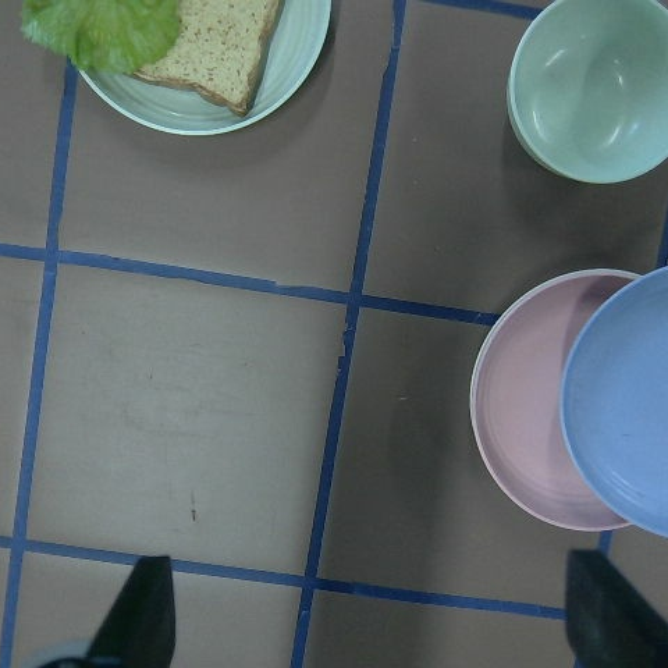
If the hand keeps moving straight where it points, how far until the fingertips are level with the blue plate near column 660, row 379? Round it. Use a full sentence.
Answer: Along the tool axis, the blue plate near column 660, row 379 sits beyond the tool tip by 34 cm.
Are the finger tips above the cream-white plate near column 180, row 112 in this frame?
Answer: No.
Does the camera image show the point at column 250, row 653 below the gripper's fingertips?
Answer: Yes.
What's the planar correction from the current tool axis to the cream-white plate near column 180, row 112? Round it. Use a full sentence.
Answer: Relative to where the gripper currently aims, the cream-white plate near column 180, row 112 lies 12 cm to the left and 19 cm up.
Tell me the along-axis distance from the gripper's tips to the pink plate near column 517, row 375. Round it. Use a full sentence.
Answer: The fingertips would draw even with the pink plate near column 517, row 375 after a forward move of 36 cm.
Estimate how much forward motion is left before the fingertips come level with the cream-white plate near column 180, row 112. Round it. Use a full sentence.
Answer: The fingertips would draw even with the cream-white plate near column 180, row 112 after a forward move of 36 cm.
